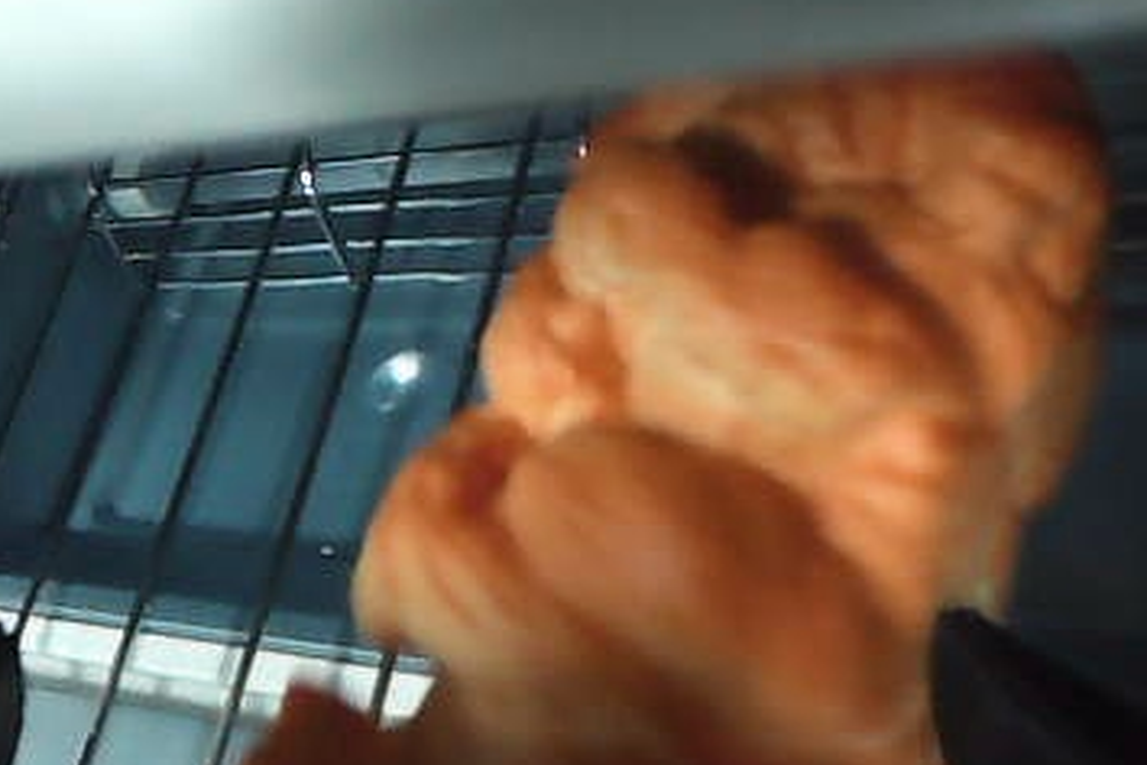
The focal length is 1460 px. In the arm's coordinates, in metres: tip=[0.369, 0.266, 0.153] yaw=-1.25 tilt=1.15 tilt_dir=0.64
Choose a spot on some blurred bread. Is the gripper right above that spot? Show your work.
Blurred bread: at (714, 578)
Going straight down, the gripper lands at: (488, 664)
Gap right in the picture ≈ 0.019 m
Gap up in the picture ≈ 0.004 m
Picture right, in the arm's axes = (cos(yaw), sin(yaw)) = (cos(-1.25), sin(-1.25)) = (0.315, -0.949)
Picture up, in the arm's axes = (-sin(yaw), cos(yaw)) = (0.949, 0.315)
Move = gap right × picture right + gap up × picture up = 0.019 × (0.315, -0.949) + 0.004 × (0.949, 0.315) = (0.010, -0.017) m
Goal = tip + move = (0.369, 0.266) + (0.010, -0.017) = (0.379, 0.249) m
Distance to move = √(0.010² + (-0.017)²) = 0.01972 m
Lined up (within 0.02 m)? 0.01972 < 0.02, so yes
